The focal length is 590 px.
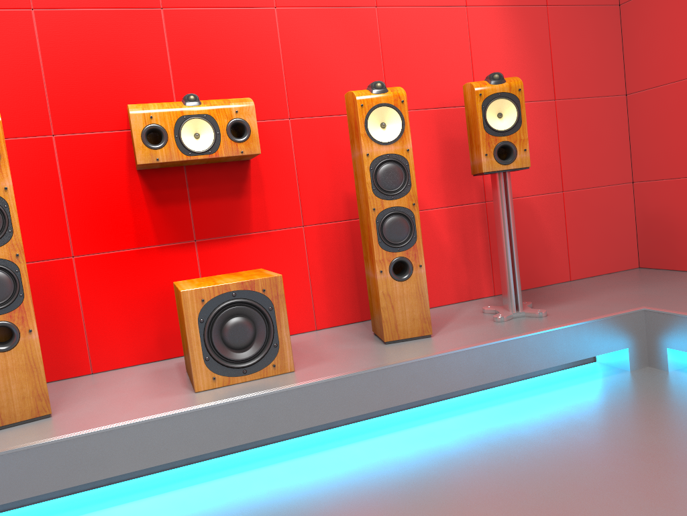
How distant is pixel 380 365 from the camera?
82.9 inches

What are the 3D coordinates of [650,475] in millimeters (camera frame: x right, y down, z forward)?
(842, 596, 1632)

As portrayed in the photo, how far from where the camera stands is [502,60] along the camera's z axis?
3.12 metres

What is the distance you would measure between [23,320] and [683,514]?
77.5 inches

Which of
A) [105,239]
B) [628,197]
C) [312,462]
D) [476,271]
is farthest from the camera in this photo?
[628,197]

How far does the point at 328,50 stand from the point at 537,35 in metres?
1.19

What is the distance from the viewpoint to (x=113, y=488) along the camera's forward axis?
1.96m

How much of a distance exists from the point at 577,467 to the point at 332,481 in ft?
2.37

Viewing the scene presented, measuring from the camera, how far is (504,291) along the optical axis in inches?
105

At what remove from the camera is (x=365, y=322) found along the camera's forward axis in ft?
9.47

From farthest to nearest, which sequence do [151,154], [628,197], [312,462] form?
[628,197] > [151,154] > [312,462]

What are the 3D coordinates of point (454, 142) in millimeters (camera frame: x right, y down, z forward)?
(568, -589, 3044)

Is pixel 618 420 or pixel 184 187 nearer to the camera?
pixel 618 420

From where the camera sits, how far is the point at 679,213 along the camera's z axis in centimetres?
319

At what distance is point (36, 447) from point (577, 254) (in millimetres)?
2791

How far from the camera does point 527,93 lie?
318 cm

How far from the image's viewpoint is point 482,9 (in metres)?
3.06

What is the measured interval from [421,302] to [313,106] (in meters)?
1.06

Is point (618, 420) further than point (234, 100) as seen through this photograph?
No

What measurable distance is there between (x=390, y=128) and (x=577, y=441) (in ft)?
4.33

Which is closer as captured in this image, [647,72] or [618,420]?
[618,420]

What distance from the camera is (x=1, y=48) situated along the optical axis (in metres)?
2.34

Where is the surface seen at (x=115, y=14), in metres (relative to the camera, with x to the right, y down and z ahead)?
(-0.95, -1.01, 2.48)
